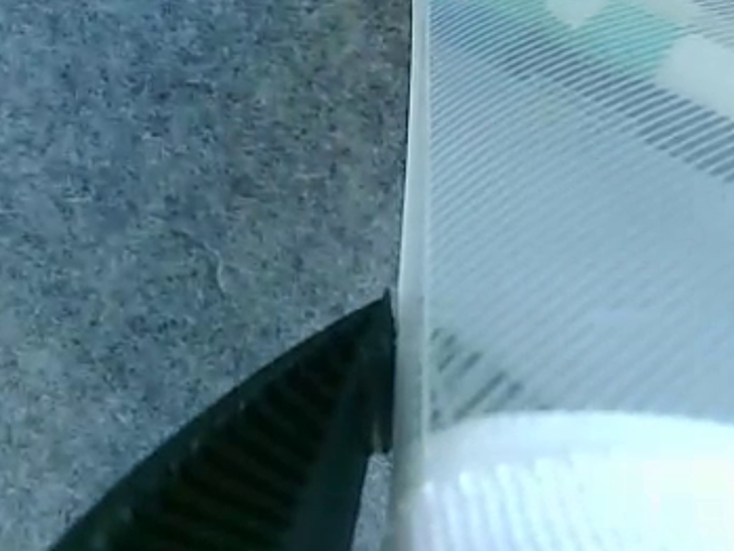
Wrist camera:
Is distance camera to point 91,238 smaller than 34 centimetres?
A. No B. Yes
Answer: B.
Is distance camera to point 156,120 smaller than 40 centimetres?
A. No B. Yes
Answer: B.
Is distance camera to point 133,276 smaller than 20 centimetres?
A. No B. Yes
Answer: A.
